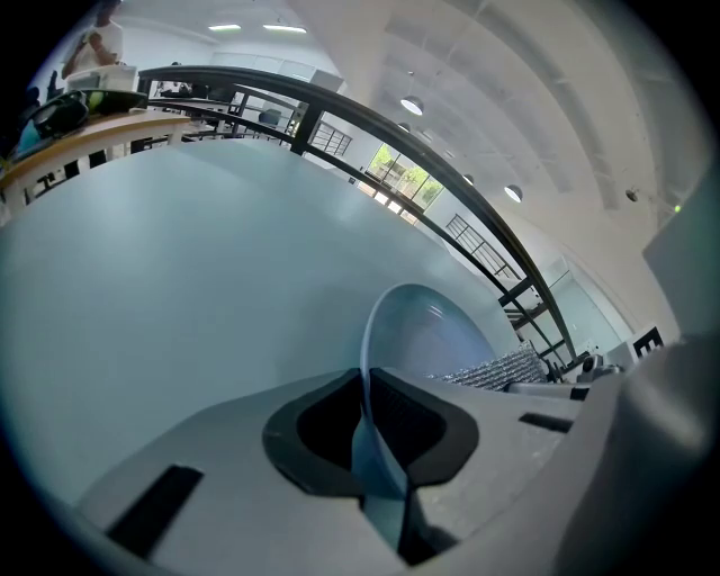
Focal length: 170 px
Q1. Looking at this photo, is point (311, 334) farther from the camera than point (430, 277)? Write 1 for yes and 0 for no.
A1. 0

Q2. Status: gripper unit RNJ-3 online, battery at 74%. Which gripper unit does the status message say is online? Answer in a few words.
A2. Unit RNJ-3

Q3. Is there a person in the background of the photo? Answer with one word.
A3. Yes

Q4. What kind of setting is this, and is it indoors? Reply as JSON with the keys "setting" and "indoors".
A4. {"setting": "large room with a high white ceiling", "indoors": true}

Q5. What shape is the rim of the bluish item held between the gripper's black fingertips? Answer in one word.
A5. Curved

Q6. Where along the depth axis is the spot at (495, 369), counting from the camera?
A6. 128 millimetres

